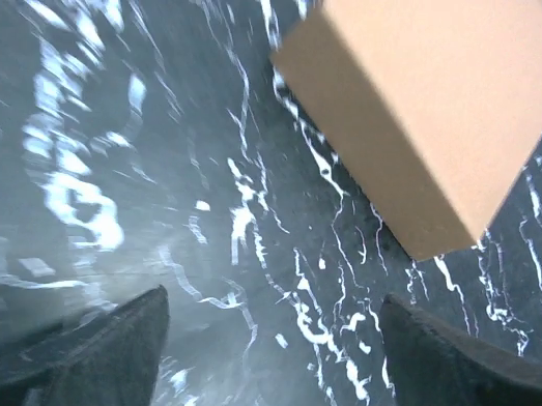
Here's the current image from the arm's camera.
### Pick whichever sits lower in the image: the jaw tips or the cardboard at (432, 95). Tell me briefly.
The jaw tips are lower in the image.

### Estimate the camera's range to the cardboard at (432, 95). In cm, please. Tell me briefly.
26.2 cm, roughly.

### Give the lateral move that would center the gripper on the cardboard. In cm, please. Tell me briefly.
Estimate: 10.2 cm right.

